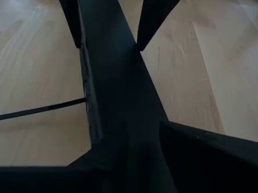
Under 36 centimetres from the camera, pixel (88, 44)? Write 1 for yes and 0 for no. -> 1
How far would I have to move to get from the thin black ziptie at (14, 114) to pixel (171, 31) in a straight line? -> Around 24.7 centimetres
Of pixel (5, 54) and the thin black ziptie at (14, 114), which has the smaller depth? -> The thin black ziptie at (14, 114)
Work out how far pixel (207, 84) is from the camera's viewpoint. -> Around 23.1 centimetres
